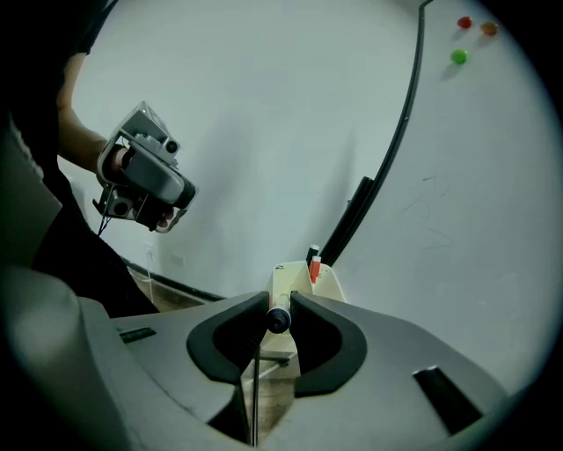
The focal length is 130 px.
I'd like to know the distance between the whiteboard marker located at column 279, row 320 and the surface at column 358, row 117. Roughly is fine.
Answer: Roughly 77 cm.
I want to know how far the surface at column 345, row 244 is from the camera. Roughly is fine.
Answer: 21 cm, roughly.
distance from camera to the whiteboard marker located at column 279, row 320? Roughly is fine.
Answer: Close to 9 cm.
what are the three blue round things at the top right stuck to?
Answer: the white board, but they're red, orange and green, not blue
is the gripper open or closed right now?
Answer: it looks mostly closed, with its fingers around a pale cylinder.
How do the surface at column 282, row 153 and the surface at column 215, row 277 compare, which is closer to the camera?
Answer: The surface at column 282, row 153 is closer.
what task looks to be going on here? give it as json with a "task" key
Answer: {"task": "moving markers to or from a holder by a whiteboard"}
